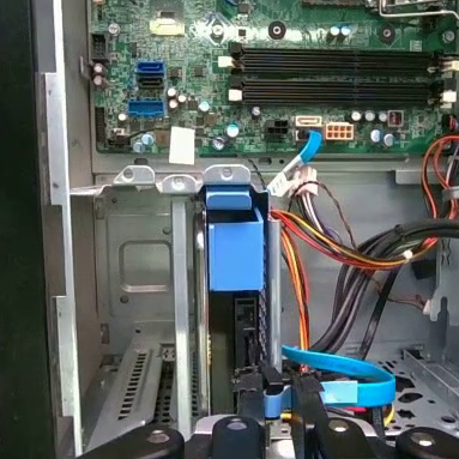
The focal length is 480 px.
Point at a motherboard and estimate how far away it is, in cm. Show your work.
Pixel: (243, 36)
Endpoints: (90, 41), (456, 41)
Size in pixels = 456 - 90 = 366 px
Real size ≈ 25.2 cm
Depth = focal length · real size / size in pixels = 480 · 25.2 / 366 = 33.0 cm
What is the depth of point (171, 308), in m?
0.35
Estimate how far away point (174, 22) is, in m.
0.32
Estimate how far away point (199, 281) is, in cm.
19.2
